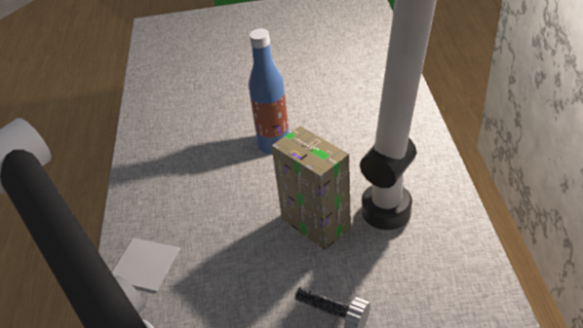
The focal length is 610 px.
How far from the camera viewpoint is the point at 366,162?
876 mm

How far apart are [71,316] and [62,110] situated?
3.179ft

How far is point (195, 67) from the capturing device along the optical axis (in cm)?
132.1

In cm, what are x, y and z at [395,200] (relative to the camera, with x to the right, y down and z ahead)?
(15.6, 5.6, 92.6)

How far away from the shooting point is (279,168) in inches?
35.11

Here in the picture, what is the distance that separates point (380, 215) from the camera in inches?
36.51

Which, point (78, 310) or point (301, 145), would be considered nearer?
point (78, 310)

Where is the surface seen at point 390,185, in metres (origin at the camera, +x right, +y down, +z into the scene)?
(0.141, 0.031, 0.876)

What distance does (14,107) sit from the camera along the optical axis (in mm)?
2341

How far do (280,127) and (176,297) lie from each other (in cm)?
34.7

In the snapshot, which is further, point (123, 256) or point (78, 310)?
point (123, 256)

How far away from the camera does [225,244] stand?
952 millimetres

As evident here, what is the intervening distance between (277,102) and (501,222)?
973 millimetres

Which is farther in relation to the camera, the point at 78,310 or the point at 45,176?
the point at 45,176

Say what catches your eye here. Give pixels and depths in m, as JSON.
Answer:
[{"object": "bolt", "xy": [338, 309], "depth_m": 0.816}, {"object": "tile", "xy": [145, 264], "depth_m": 0.931}, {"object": "box", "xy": [313, 186], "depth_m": 0.846}, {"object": "bottle", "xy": [266, 93], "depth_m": 1.004}]

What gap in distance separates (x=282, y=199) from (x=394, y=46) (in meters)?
0.314

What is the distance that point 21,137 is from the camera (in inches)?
24.00

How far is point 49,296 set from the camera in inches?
65.56
